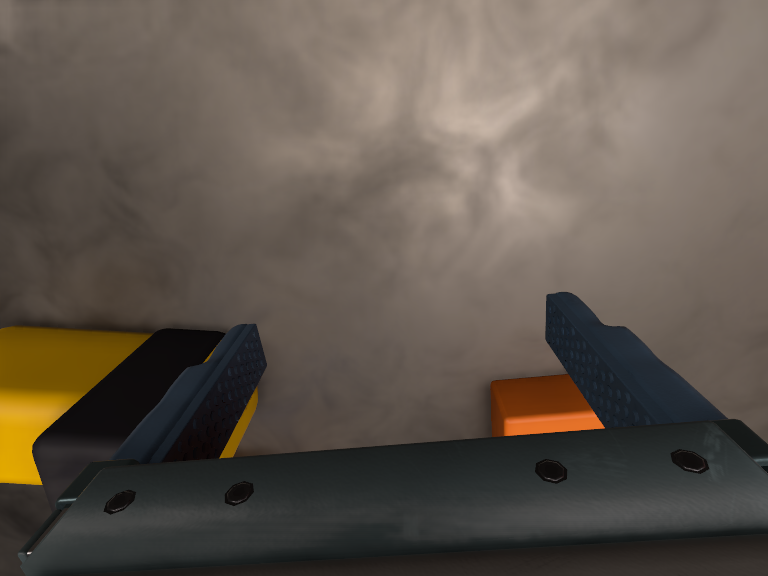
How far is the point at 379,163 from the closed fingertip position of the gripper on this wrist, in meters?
0.149

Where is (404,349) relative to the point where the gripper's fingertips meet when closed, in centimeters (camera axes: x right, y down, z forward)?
(1.0, 3.1, 16.4)

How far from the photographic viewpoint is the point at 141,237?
0.976 ft

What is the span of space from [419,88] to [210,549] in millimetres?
258

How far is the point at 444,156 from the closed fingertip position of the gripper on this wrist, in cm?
15.3

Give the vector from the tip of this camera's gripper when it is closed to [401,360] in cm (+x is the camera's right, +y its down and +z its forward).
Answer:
(0.7, 4.1, 16.8)

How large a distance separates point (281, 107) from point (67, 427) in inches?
8.51

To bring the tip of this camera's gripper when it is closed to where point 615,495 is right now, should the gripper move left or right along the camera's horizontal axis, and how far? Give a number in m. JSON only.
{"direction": "right", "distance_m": 0.027}

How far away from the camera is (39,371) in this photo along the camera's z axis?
262 mm

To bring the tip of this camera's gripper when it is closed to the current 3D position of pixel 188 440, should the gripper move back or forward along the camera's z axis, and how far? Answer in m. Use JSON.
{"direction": "back", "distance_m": 0.054}

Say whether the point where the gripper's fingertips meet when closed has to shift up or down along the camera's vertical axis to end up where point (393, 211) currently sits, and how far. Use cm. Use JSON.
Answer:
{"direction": "up", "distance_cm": 6.9}

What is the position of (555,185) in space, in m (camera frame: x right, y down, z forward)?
(0.114, -0.068, 0.276)

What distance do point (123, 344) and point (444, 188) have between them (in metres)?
0.251

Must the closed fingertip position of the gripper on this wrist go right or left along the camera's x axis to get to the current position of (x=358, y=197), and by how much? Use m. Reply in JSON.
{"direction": "left", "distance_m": 0.024}

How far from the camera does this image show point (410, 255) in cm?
29.7

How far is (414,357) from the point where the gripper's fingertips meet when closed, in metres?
0.171

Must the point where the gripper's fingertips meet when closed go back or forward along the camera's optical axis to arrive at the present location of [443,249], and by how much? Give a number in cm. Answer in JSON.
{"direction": "forward", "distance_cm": 13.2}

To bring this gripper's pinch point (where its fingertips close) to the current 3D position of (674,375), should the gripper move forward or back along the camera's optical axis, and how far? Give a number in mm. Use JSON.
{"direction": "back", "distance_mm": 61}

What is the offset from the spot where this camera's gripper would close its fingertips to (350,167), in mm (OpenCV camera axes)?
(-29, -97, 113)

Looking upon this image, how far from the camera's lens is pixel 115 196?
0.287 meters
